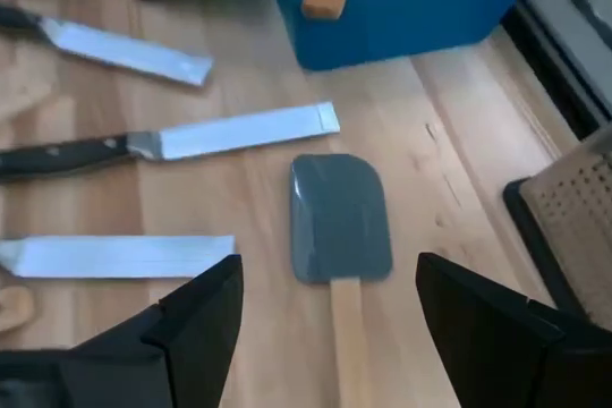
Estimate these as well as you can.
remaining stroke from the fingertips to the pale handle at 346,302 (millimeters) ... 89
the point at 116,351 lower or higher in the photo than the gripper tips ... lower
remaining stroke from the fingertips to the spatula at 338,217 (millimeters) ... 121
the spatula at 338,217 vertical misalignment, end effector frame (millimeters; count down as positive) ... +35
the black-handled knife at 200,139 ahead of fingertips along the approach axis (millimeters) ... 161
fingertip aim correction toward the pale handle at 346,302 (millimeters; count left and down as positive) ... -16, +77
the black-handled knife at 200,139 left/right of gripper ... left
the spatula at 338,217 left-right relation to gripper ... right
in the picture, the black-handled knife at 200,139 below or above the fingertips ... above
